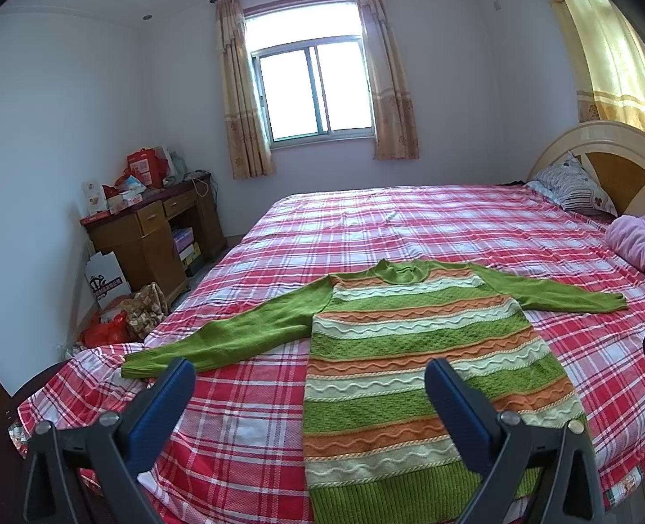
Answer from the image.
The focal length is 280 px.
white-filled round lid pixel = White-filled round lid not found.
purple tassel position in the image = Purple tassel not found.
the spot at pixel (x=411, y=442) vs the wooden desk farther = wooden desk
